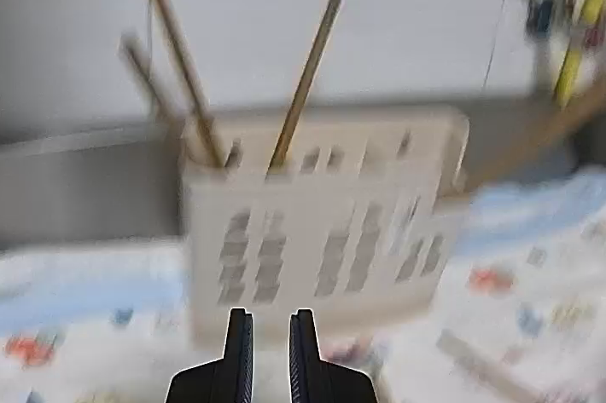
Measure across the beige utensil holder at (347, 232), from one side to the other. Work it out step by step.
Physical size ≈ 15.1 cm
Opposite edges: (323, 113), (332, 330)
Size in the image = sqrt((332 - 323)^2 + (330 - 113)^2) = 217 px
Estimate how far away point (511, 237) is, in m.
0.486
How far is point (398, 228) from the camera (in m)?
0.325
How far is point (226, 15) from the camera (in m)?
0.372
